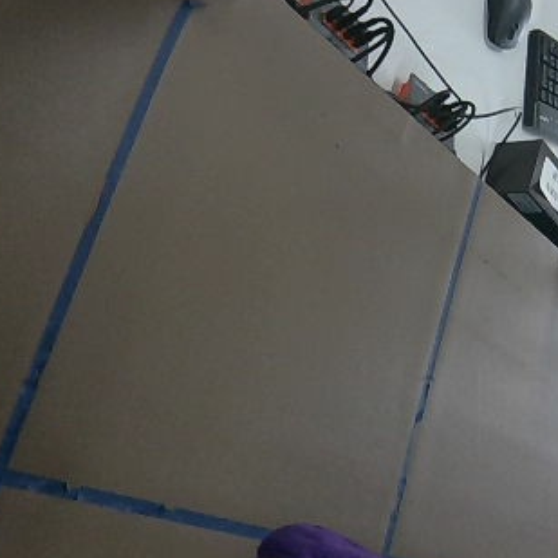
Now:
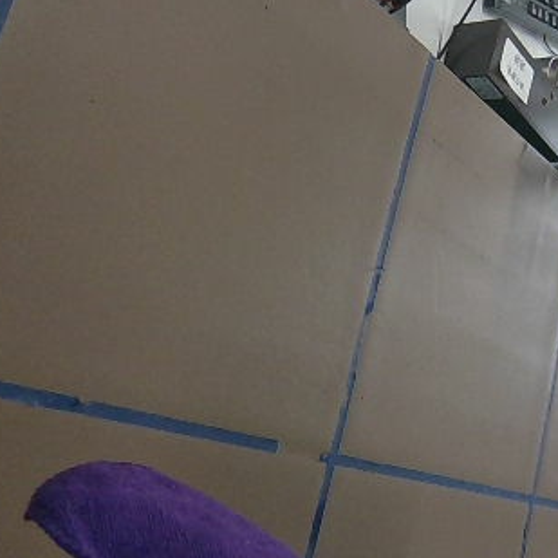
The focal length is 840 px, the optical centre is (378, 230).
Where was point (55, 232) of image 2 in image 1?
[152, 354]
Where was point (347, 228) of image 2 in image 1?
[400, 342]
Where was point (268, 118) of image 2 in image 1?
[334, 244]
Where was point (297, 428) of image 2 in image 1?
[351, 533]
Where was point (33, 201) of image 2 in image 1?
[136, 327]
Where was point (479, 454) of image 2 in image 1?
[517, 557]
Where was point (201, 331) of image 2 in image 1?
[270, 441]
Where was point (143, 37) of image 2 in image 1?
[232, 178]
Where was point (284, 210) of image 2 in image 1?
[346, 327]
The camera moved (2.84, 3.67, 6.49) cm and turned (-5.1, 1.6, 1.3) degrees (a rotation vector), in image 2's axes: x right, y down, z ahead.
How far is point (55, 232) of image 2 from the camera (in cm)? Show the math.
In image 1: (152, 354)
Lens distortion: small
With the camera's turn undone = (152, 354) rotated by (5.1, -1.6, -1.3) degrees = (131, 284)
Shift in x = 131 − 55 = 76 px
Pixels from centre = 131 − 378 = -247 px
Depth = (focal length × move right − pixels from centre × move ahead) / shift = (840 × 2.84 − (-247) × 6.49) / 76 = (2385.6 − (-1603.03)) / 76 = 3988.63 / 76 = 52.5 cm
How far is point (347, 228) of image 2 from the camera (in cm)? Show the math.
In image 1: (400, 342)
Lens distortion: small
With the camera's turn undone = (400, 342) rotated by (5.1, -1.6, -1.3) degrees = (378, 266)
Shift in y = 266 − 228 = 38 px
Pixels from centre = 266 − 230 = 36 px
Depth = (focal length × move down − pixels from centre × move ahead) / shift = (840 × 3.67 − 36 × 6.49) / 38 = (3082.8 − 233.64) / 38 = 2849.16 / 38 = 75.0 cm
